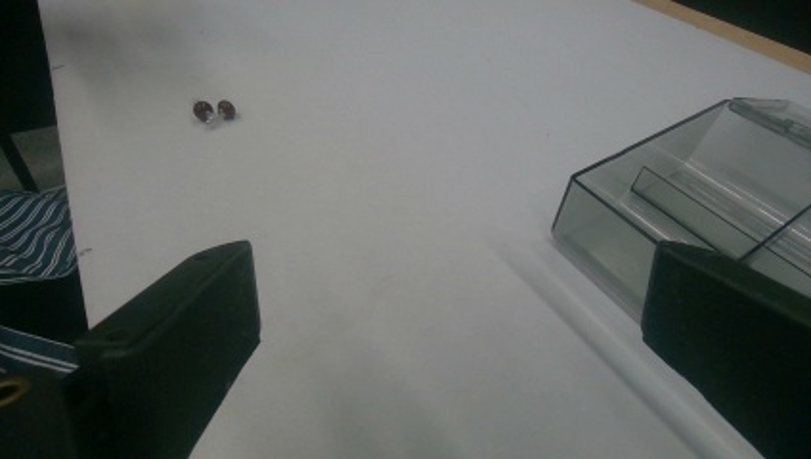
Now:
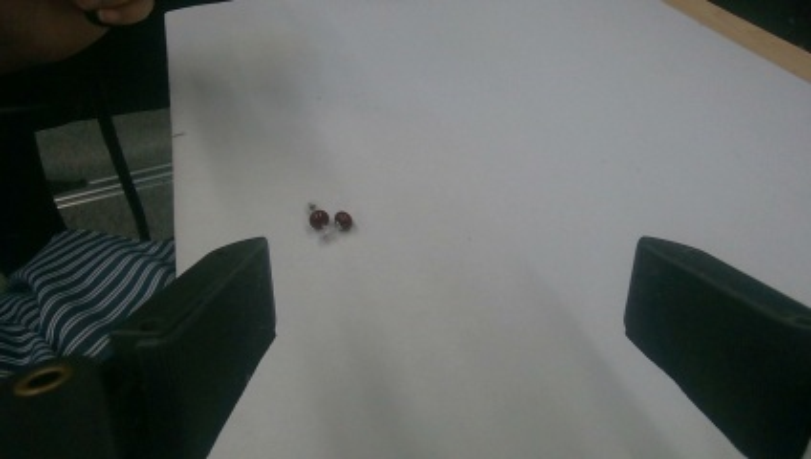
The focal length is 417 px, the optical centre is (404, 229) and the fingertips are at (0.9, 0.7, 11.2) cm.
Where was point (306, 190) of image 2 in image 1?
[189, 92]
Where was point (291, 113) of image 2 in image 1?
[173, 45]
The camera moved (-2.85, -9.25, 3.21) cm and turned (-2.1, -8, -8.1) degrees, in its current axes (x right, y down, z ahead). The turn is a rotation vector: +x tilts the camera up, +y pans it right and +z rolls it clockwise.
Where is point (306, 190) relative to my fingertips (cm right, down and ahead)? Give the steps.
Same point in image 1: (189, 92)
Lens distortion: small
Corrected for the turn = (189, 92) rotated by (2.1, 8, 8.1) degrees = (277, 59)
Shift in y = 59 − 190 = -131 px
Pixels from centre = 59 − 229 = -170 px
Depth = (focal length × move down − pixels from centre × move ahead) ÷ shift = (417 × (-9.25) − (-170) × 3.21) ÷ (-131) = (-3857.25 − (-545.7)) ÷ (-131) = -3311.55 ÷ (-131) = 25.3 cm
Right of the camera = (x − centre x) × depth ÷ focal length = (306 − 404) × 25.3 ÷ 417 = -5.9 cm
Down from the camera = (y − centre y) × depth ÷ focal length = (190 − 229) × 25.3 ÷ 417 = -2.4 cm
From the fingertips = (right, down, depth) − fingertips = (-5.9, -2.4, 25.3) − (0.9, 0.7, 11.2) = (-6.8, -3.1, 14.1) cm
Between the fingers? no
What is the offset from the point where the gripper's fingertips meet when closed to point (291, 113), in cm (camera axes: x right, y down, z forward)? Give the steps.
Same point in image 1: (173, 45)
Lens distortion: small
Corrected for the turn = (173, 45) rotated by (2.1, 8, 8.1) degrees = (268, 13)
Shift in y = 13 − 113 = -100 px
Pixels from centre = 13 − 229 = -216 px
Depth = (focal length × move down − pixels from centre × move ahead) ÷ shift = (417 × (-9.25) − (-216) × 3.21) ÷ (-100) = (-3857.25 − (-693.36)) ÷ (-100) = -3163.89 ÷ (-100) = 31.6 cm
Right of the camera = (x − centre x) × depth ÷ focal length = (291 − 404) × 31.6 ÷ 417 = -8.6 cm
Down from the camera = (y − centre y) × depth ÷ focal length = (113 − 229) × 31.6 ÷ 417 = -8.8 cm
From the fingertips = (right, down, depth) − fingertips = (-8.6, -8.8, 31.6) − (0.9, 0.7, 11.2) = (-9.5, -9.5, 20.4) cm
Between the fingers? no
